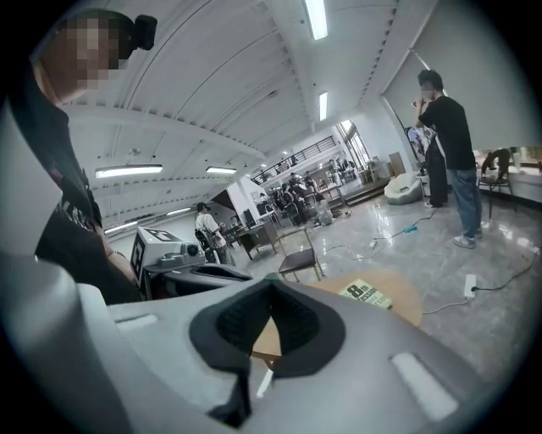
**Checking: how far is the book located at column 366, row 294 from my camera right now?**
About 47.2 centimeters.

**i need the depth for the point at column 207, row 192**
About 488.3 centimeters.

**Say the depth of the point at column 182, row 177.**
About 302.0 centimeters.

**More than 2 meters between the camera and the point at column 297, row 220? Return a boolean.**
True

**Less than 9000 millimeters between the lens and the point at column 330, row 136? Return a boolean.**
True

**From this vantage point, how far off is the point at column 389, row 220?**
About 173.7 centimeters.

